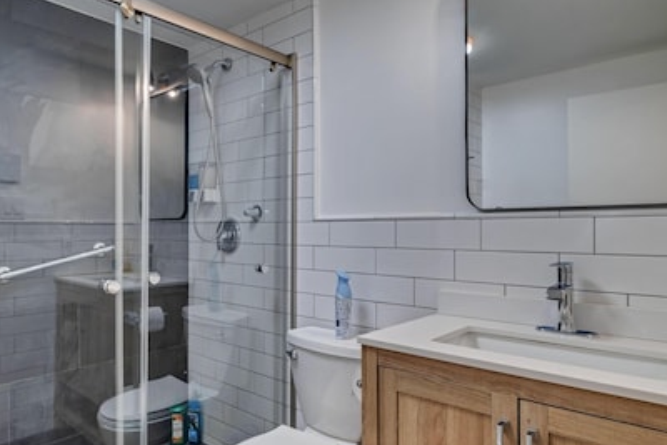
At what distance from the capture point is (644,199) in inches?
51.4

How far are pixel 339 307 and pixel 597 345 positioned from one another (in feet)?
2.71

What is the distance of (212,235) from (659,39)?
1.78 m

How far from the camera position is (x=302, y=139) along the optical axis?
6.74 ft

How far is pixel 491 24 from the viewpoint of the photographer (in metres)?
1.56

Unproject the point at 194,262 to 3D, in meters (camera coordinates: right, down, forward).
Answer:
(-0.68, 0.19, 2.10)

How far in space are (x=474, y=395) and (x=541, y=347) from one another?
1.20 feet

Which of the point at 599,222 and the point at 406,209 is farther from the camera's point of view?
the point at 406,209

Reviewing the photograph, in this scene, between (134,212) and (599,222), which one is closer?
(599,222)

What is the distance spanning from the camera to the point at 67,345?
191 cm

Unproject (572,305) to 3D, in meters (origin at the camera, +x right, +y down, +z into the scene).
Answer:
(0.67, 0.24, 1.35)

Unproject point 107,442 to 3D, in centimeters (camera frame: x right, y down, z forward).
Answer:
(-96, 93, 180)

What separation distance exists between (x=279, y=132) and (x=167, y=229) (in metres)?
0.69

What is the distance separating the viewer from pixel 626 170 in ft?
4.39

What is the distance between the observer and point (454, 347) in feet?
3.74

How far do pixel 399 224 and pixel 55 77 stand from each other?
1.66 meters

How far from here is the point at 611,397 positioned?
0.92 meters

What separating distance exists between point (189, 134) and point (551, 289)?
5.57 ft

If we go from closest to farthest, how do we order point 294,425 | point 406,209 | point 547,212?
point 547,212, point 406,209, point 294,425

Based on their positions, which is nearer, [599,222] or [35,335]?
[599,222]

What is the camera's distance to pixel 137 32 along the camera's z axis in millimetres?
1691

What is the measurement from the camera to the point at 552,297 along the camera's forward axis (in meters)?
1.33

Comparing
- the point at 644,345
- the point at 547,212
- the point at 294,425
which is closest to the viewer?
the point at 644,345
